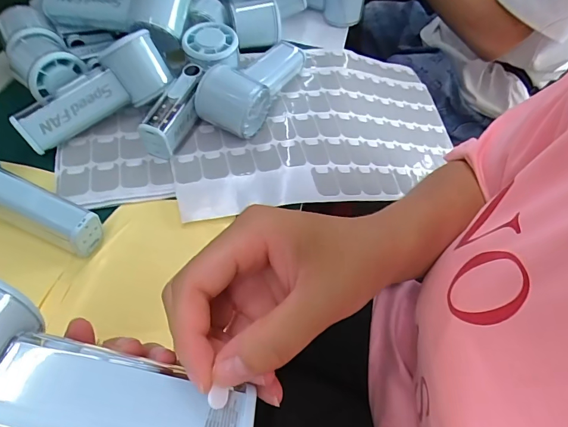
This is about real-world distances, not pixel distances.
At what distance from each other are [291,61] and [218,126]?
0.128 meters

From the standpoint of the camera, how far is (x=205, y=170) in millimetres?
383

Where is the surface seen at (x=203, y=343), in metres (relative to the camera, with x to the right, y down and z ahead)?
(-0.033, 0.053, 0.160)

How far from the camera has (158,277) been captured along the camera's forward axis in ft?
1.064

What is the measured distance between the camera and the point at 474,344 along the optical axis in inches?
8.18

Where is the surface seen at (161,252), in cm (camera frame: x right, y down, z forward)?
(-10.5, 3.3, 33.5)

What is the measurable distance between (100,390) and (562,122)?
0.274 m

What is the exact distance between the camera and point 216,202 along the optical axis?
14.25 inches

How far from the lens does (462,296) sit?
0.218m

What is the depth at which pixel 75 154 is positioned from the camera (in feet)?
1.258

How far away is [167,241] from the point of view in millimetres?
342

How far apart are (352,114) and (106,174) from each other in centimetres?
27.4

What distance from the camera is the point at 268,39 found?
1.672 ft

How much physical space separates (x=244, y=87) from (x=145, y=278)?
200 mm

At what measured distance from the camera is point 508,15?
56.7 cm

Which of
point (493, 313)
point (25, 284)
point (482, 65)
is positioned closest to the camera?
point (493, 313)

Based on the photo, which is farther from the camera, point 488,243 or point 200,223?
point 200,223

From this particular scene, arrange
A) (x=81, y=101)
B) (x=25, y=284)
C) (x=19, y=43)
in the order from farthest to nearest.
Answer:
(x=19, y=43), (x=81, y=101), (x=25, y=284)

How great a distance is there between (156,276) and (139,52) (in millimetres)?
221

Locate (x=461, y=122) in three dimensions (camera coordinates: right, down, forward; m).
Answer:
(0.350, -0.179, 0.774)

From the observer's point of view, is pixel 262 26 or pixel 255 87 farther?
pixel 262 26

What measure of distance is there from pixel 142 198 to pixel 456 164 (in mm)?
288
